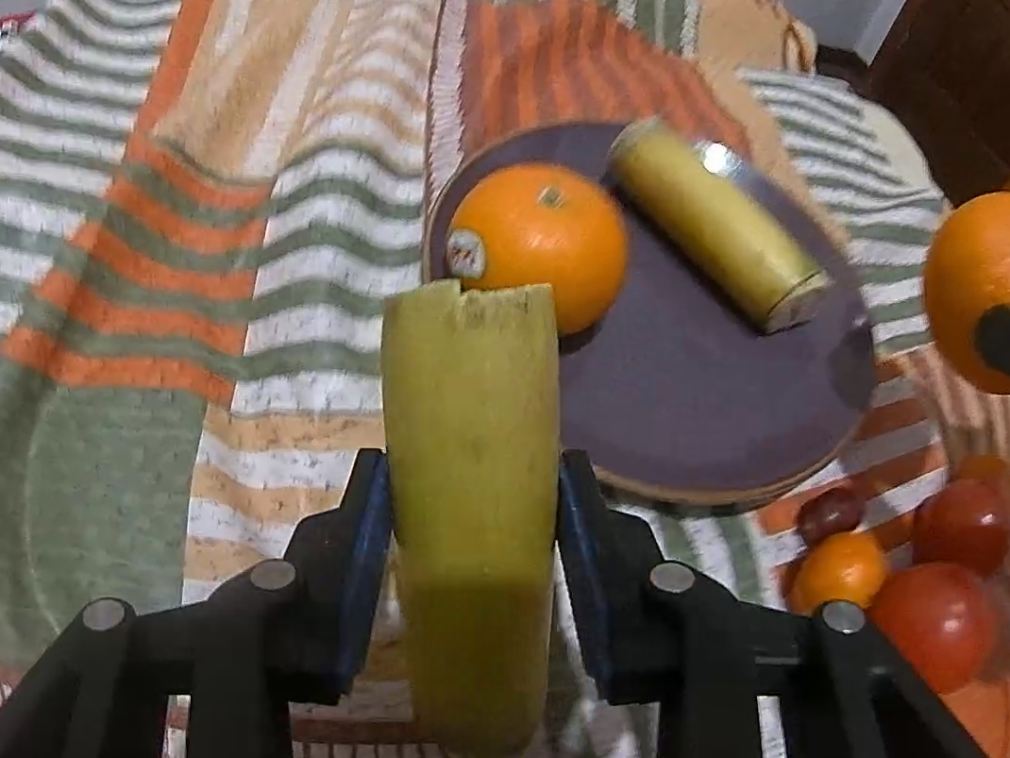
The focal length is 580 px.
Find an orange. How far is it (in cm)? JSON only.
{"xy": [534, 223], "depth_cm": 18.3}
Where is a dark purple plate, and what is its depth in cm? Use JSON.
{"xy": [692, 407], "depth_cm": 20.1}
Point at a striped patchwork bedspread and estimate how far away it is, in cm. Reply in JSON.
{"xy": [89, 334], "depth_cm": 17.6}
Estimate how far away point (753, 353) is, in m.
0.217
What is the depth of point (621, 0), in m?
0.369
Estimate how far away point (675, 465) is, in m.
0.178
